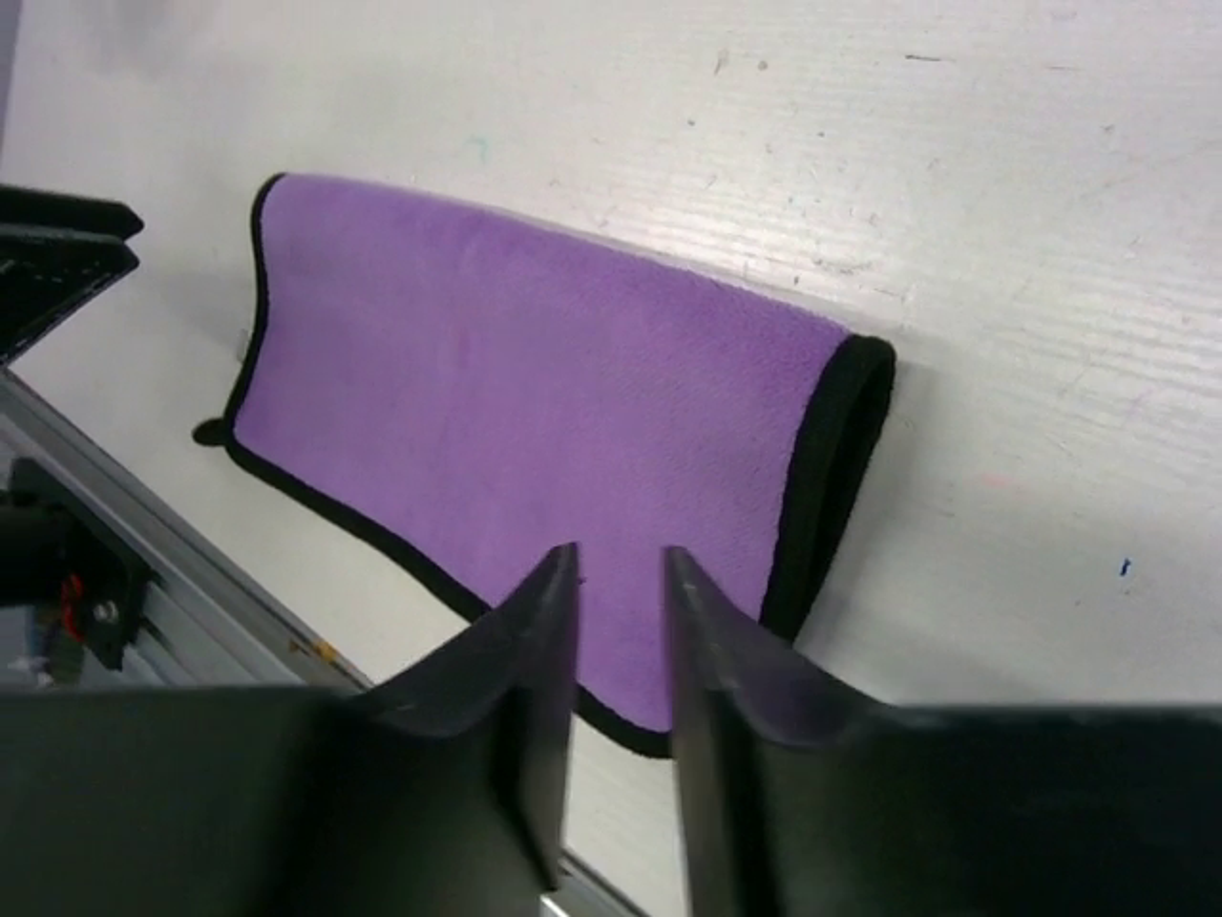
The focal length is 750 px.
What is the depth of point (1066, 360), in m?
0.180
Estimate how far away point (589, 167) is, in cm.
26.2
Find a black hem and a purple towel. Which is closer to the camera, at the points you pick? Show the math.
Black hem: at (846, 409), depth ~ 18.8 cm
Purple towel: at (485, 390), depth ~ 28.1 cm
Comparison: 18.8 < 28.1
Closer to the camera: black hem
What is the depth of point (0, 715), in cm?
3.4
